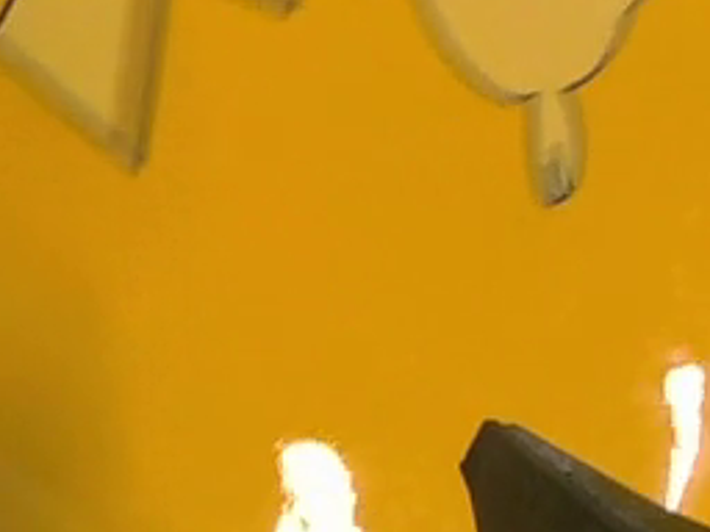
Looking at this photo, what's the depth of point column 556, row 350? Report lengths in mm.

Around 251 millimetres.

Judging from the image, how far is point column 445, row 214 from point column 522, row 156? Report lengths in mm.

Somewhere around 26 millimetres.

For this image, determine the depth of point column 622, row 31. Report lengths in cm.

Close to 27.7 centimetres.

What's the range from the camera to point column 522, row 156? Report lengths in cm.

That's 25.6 centimetres.

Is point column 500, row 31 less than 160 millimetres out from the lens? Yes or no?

no

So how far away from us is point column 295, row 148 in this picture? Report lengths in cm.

Its depth is about 22.9 centimetres.

